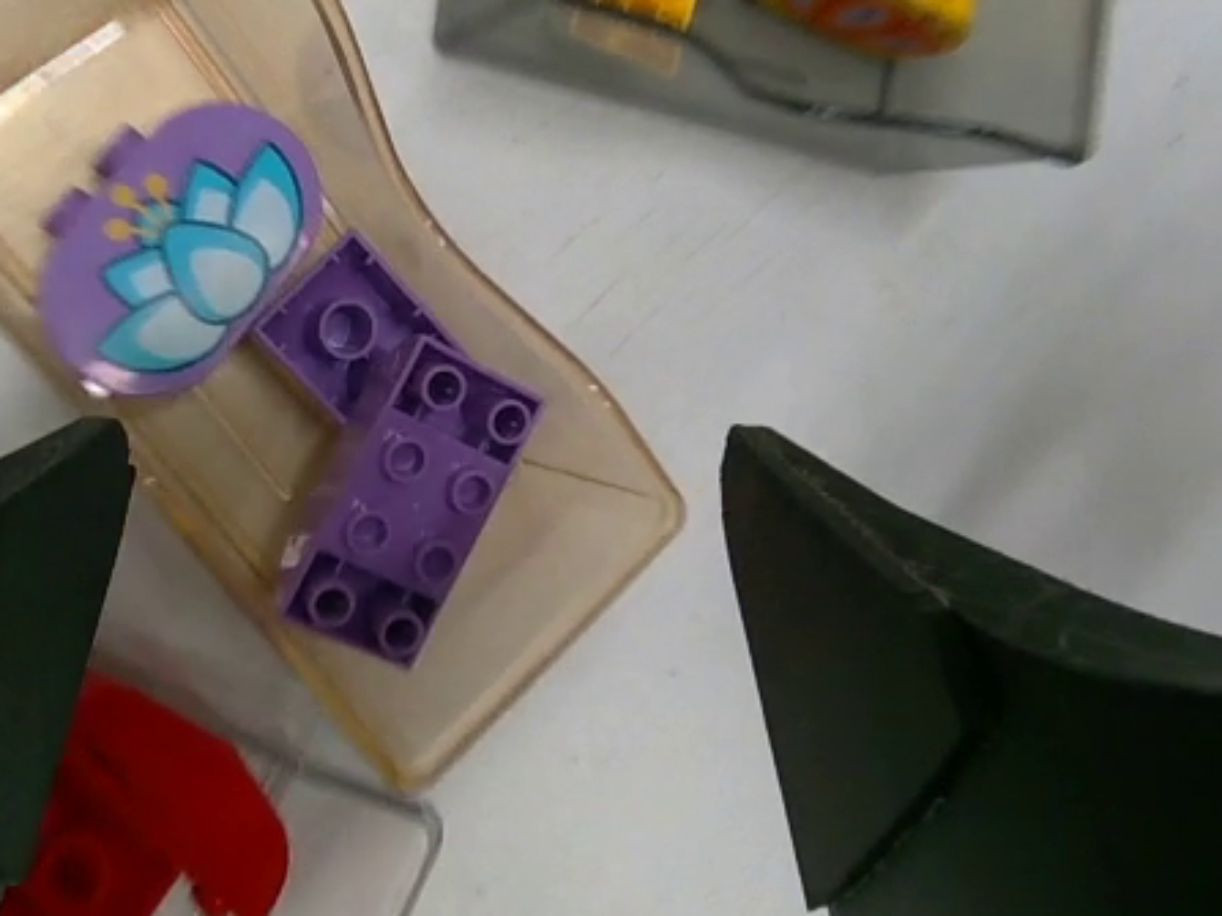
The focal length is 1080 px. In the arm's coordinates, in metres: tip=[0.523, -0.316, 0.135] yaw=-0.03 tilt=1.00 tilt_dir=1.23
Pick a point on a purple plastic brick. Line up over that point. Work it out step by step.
Purple plastic brick: pixel (348, 315)
Going straight down, the gripper lands at: (239, 418)
Error right in the picture ~ 0.019 m
Error up in the picture ~ 0.024 m
Picture right, in the arm's axes = (cos(yaw), sin(yaw)) = (cos(-0.03), sin(-0.03)) = (1.000, -0.030)
Picture up, in the arm's axes = (-sin(yaw), cos(yaw)) = (0.030, 1.000)
Move = error right * picture right + error up * picture up = 0.019 * (1.000, -0.030) + 0.024 * (0.030, 1.000) = (0.020, 0.023) m
Goal = tip + move = (0.523, -0.316) + (0.020, 0.023) = (0.543, -0.293) m
Distance to move = sqrt(0.020**2 + 0.023**2) = 0.030 m
Already lined up (within 0.02 m)? 0.030 >= 0.02, so no
